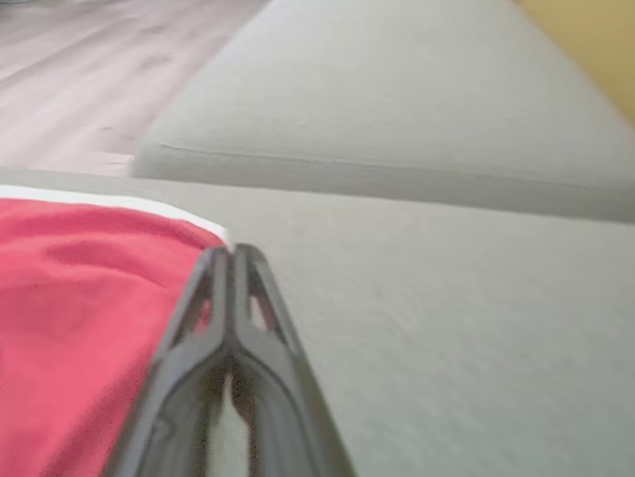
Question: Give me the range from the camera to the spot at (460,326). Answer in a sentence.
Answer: The camera is separated from the spot at (460,326) by 29 centimeters.

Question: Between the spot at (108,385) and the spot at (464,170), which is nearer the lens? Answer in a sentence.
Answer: From the camera's viewpoint, the closer of the spot at (464,170) and the spot at (108,385) is the spot at (108,385).

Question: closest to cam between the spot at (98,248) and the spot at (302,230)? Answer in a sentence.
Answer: When the spot at (98,248) and the spot at (302,230) are compared by distance to the camera, the closer is the spot at (98,248).

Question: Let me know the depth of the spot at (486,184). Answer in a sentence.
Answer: Seen from the camera, the spot at (486,184) lies at a depth of 54 centimeters.

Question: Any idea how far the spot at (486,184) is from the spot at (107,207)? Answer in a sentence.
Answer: As the crow flies, the spot at (486,184) to the spot at (107,207) is 39 centimeters.

